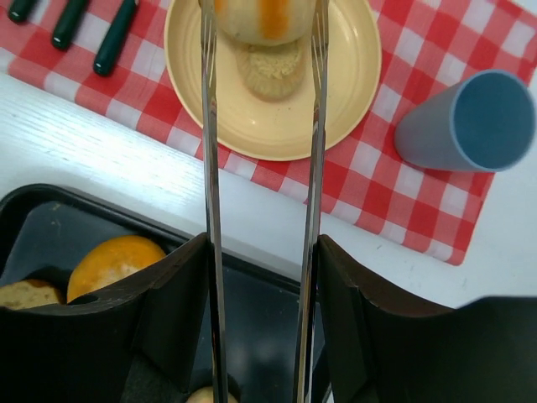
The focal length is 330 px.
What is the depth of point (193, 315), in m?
0.117
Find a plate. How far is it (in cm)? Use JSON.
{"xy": [260, 129], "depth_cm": 31.5}
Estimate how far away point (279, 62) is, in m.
0.286
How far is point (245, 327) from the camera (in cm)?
33.1
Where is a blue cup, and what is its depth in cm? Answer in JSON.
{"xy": [476, 126], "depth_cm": 30.0}
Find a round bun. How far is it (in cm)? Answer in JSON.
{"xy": [120, 256], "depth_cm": 27.4}
